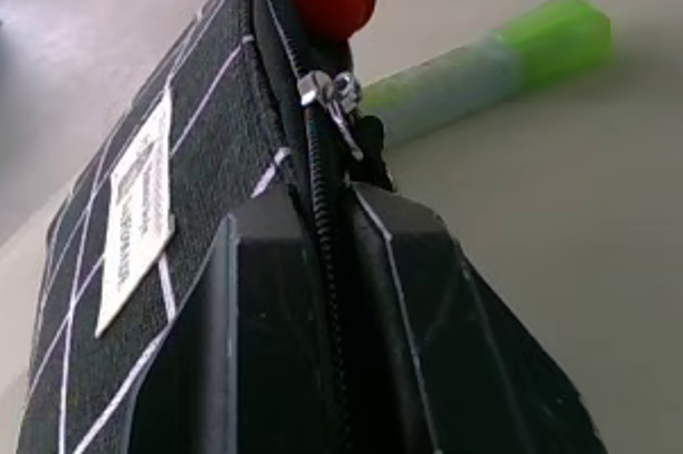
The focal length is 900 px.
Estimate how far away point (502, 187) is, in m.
0.248
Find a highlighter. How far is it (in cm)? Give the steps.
Location: (495, 62)
Opposite edges: (476, 42), (503, 100)
Size in pixels = √((503 - 476)² + (100 - 42)²) = 64 px
Actual size ≈ 2.0 cm
Depth = focal length · actual size / size in pixels = 900 · 2.0 / 64 = 28.1 cm
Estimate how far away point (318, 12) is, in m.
0.169
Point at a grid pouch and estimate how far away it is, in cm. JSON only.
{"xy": [178, 228], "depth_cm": 14.5}
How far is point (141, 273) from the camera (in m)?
0.150
